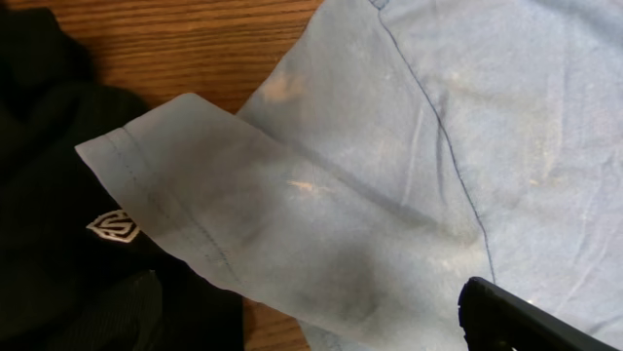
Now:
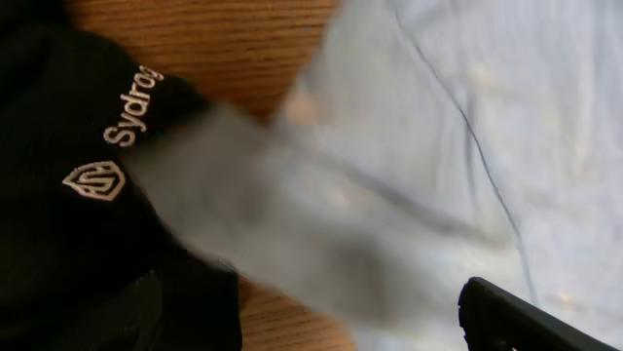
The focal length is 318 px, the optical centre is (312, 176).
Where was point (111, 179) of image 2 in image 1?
[129, 224]
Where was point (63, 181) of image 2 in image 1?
[87, 226]
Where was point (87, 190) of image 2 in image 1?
[107, 233]
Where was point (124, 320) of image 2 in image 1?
on the gripper
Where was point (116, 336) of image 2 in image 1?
on the gripper
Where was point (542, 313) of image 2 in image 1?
on the gripper
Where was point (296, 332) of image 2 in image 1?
out of view
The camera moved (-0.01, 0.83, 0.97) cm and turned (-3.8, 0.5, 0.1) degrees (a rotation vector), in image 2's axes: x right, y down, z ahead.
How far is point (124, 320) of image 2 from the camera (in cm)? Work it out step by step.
Match in image 1: it moves with the camera, so can't triangulate
Depth ≈ 7.8 cm
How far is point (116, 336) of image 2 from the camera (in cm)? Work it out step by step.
Match in image 1: it moves with the camera, so can't triangulate
Depth ≈ 7.7 cm
